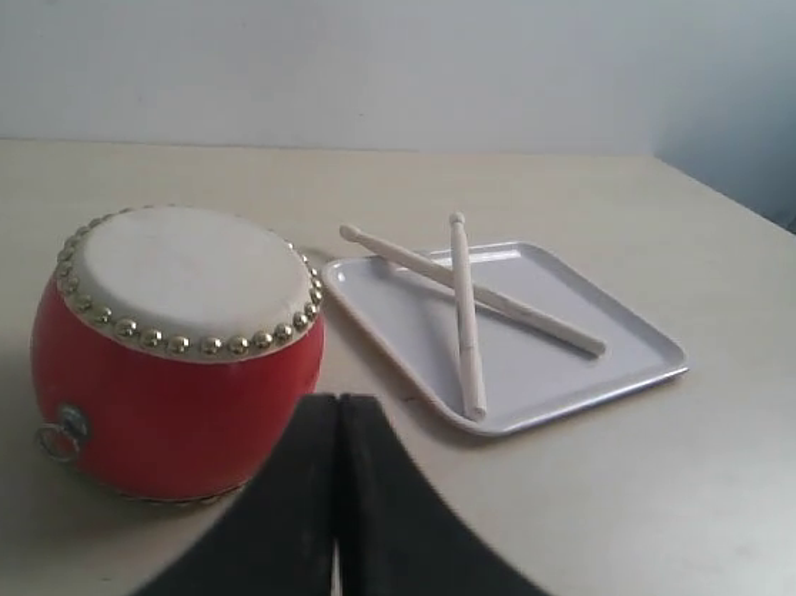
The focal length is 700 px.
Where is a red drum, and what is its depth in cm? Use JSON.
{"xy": [179, 327], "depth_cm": 28.7}
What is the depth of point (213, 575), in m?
0.067
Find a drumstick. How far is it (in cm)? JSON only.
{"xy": [512, 308], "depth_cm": 55.9}
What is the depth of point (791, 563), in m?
0.403
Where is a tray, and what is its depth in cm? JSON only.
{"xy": [541, 379], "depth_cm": 50.0}
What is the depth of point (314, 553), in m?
0.072
